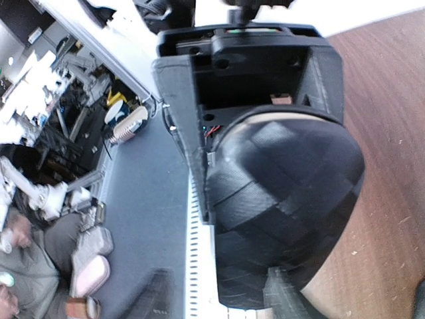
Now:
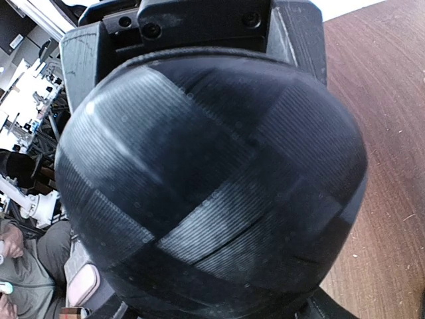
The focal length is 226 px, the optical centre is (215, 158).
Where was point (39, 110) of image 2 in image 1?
[47, 104]
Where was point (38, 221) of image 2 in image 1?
[46, 213]
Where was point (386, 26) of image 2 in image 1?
[394, 41]
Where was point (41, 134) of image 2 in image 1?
[49, 128]
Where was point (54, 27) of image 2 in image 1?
[73, 25]
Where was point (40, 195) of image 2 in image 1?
[49, 188]
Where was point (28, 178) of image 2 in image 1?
[34, 171]
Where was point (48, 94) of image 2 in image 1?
[56, 88]
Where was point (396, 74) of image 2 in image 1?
[400, 87]
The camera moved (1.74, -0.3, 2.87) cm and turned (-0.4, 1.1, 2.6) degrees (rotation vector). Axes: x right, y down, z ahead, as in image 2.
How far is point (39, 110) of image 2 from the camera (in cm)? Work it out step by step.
In image 1: (47, 104)
Lens distortion: too large to triangulate
Depth ≈ 288.2 cm
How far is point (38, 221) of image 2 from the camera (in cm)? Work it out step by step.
In image 1: (46, 213)
Lens distortion: too large to triangulate
Depth ≈ 70.9 cm
